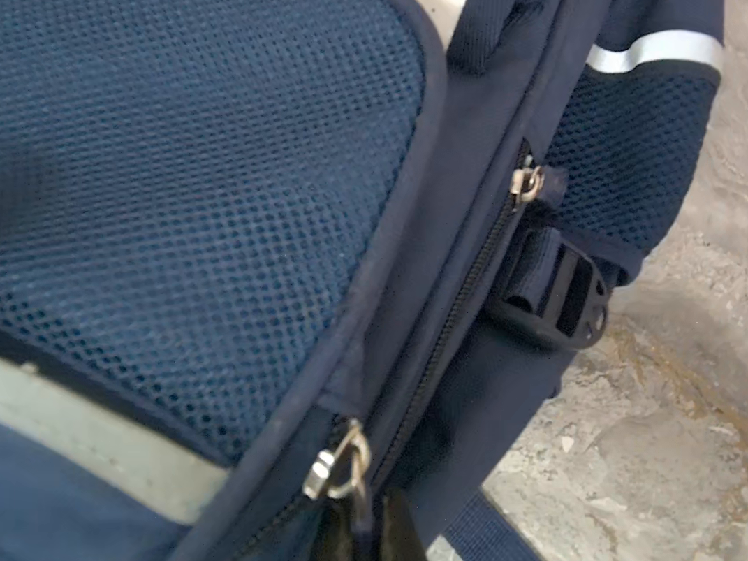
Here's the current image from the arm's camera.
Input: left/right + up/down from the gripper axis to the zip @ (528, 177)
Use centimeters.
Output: Right by 4 centimeters; up by 5 centimeters.
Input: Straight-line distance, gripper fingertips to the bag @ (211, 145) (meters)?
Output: 0.07 meters.
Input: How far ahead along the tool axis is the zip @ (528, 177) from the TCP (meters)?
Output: 0.05 meters.
